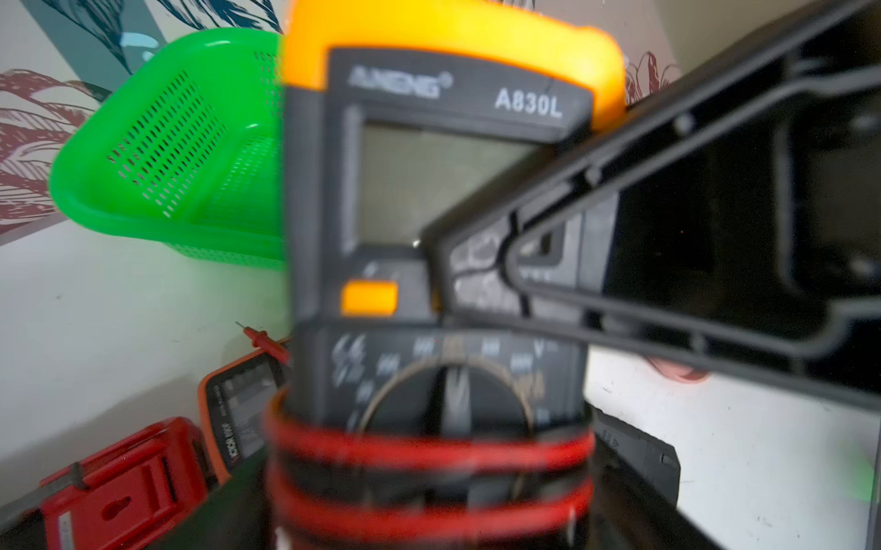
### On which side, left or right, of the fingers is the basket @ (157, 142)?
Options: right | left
left

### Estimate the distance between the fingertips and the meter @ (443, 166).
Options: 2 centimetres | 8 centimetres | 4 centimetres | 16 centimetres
8 centimetres

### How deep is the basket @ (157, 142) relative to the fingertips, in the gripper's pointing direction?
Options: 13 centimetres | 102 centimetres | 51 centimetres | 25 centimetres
25 centimetres

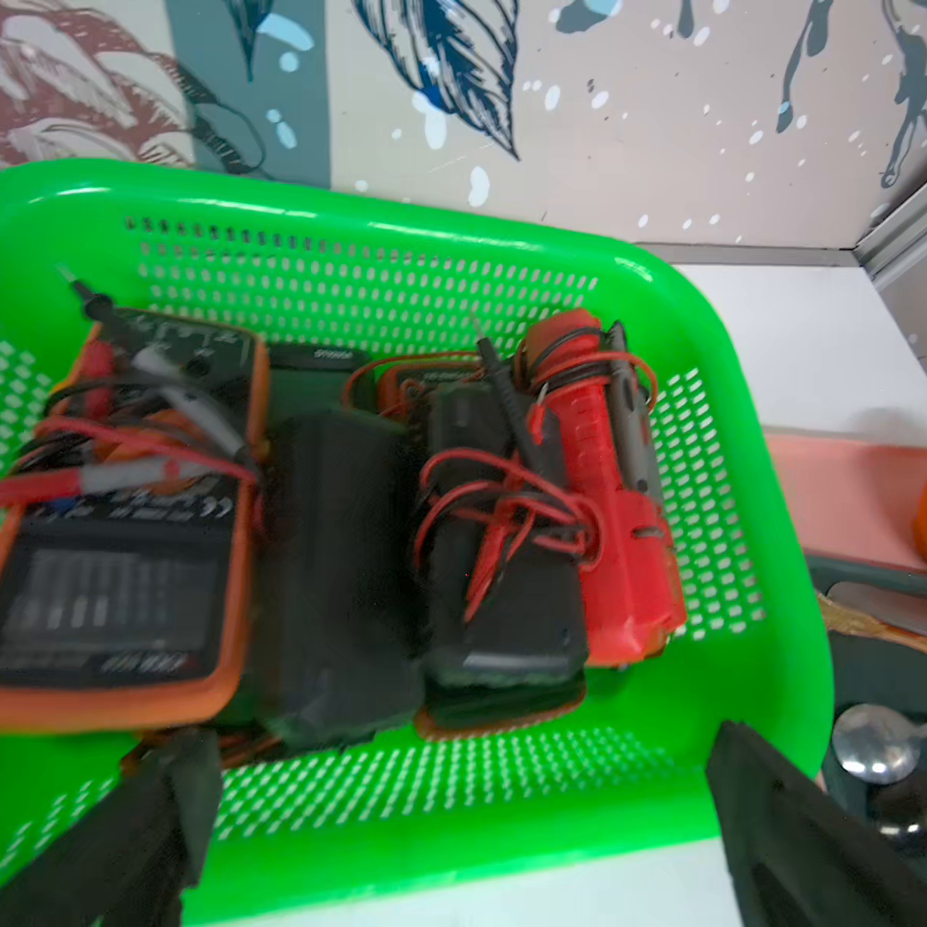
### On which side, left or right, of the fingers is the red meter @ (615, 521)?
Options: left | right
right

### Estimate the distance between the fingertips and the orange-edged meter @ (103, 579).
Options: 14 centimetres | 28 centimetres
14 centimetres

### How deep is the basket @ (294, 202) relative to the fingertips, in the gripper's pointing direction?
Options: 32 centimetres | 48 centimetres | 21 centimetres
21 centimetres

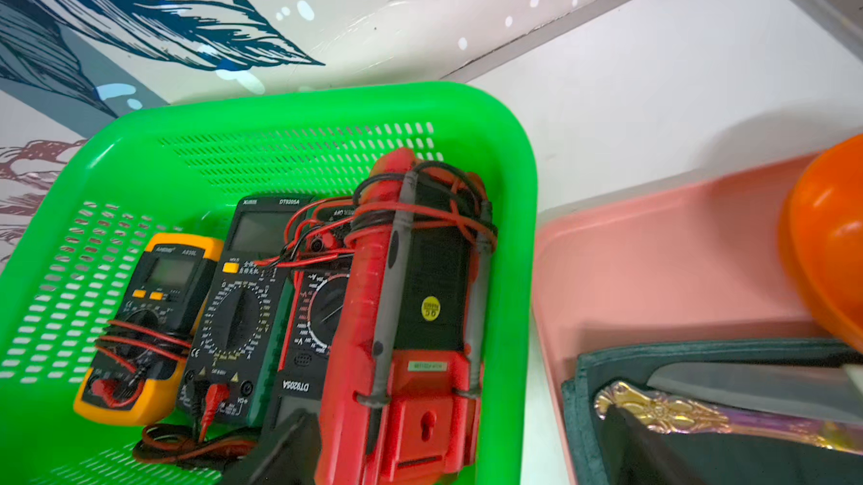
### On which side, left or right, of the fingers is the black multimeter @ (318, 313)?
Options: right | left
left

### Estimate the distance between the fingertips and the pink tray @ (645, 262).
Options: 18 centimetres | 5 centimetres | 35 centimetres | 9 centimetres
18 centimetres

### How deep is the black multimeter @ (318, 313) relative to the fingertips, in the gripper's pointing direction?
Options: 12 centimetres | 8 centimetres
12 centimetres

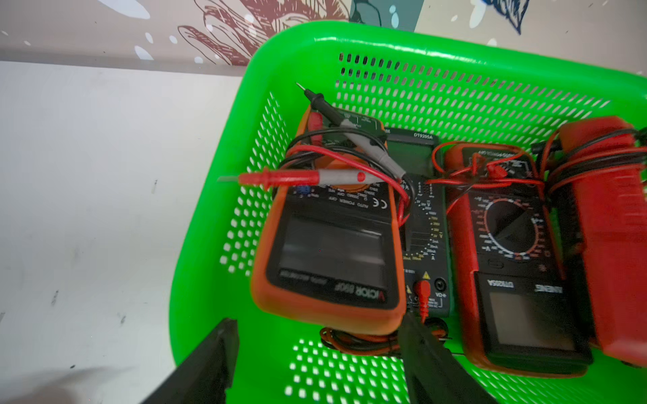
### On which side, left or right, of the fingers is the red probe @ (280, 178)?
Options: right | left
left

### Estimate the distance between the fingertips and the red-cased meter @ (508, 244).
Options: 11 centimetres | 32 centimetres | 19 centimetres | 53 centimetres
19 centimetres

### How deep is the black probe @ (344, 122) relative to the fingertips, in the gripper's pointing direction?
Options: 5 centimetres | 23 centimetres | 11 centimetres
11 centimetres

